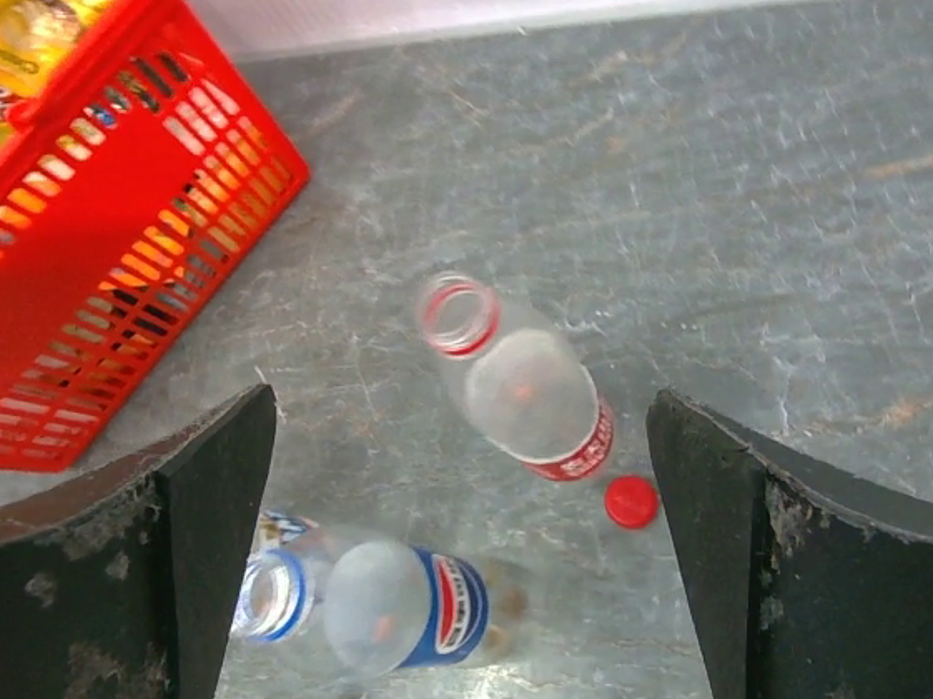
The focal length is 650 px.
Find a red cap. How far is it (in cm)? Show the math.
Location: (632, 503)
Edge pixels: (631, 475), (631, 528)
Apparent span = 528 - 475 = 53 px
Real span ≈ 3.2 cm
Depth = focal length * real span / apparent span = 650 * 3.2 / 53 = 39.2 cm
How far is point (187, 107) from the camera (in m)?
0.513
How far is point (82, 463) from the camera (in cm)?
61.4
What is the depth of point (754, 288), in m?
0.438
